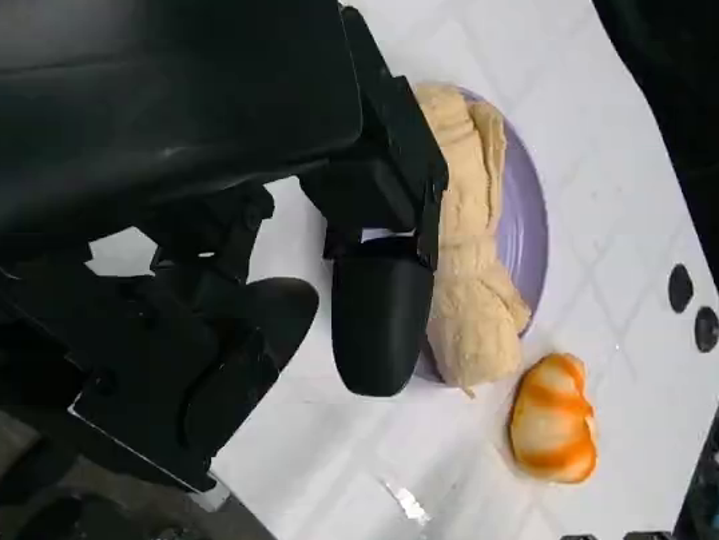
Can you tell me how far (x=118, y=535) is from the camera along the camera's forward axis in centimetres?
54.9

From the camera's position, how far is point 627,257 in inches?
21.02

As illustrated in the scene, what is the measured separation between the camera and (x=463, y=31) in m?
0.393

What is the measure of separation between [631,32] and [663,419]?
1.858 ft

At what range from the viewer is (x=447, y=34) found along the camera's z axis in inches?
15.04

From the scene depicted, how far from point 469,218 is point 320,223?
0.088 metres

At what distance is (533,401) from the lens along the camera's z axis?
409 millimetres

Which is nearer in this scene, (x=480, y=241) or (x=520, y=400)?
(x=480, y=241)

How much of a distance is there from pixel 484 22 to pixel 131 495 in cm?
96.3

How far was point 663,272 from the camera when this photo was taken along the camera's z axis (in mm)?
581

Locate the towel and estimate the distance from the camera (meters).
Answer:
(471, 235), 0.309 meters

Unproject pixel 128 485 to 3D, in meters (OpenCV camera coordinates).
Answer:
(-0.419, 0.394, 0.953)

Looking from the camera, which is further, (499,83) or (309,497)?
(499,83)

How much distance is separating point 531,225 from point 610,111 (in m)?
0.205

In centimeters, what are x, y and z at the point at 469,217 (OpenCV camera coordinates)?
(6.4, -3.1, 30.4)

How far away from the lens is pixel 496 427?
410mm

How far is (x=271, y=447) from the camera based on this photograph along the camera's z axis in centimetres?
29.6

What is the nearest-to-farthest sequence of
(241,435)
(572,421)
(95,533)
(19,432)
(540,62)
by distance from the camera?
(241,435)
(572,421)
(540,62)
(95,533)
(19,432)
